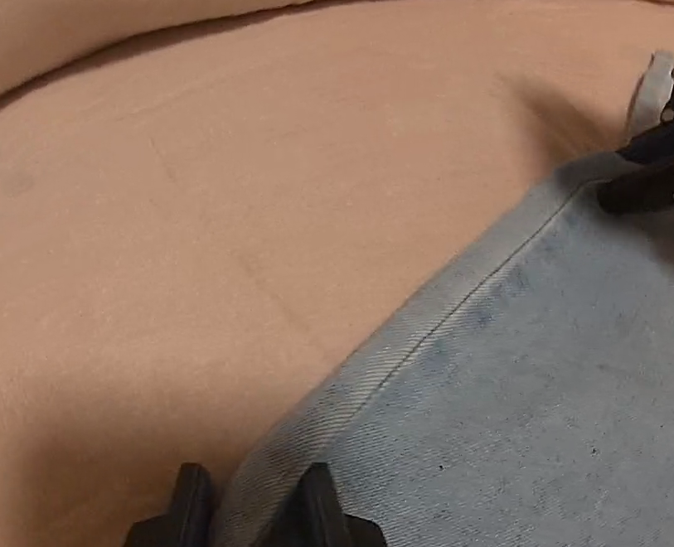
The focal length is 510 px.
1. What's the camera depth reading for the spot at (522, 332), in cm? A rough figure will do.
15 centimeters
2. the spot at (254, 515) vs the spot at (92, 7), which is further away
The spot at (92, 7)
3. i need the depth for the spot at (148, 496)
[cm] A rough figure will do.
11 centimeters
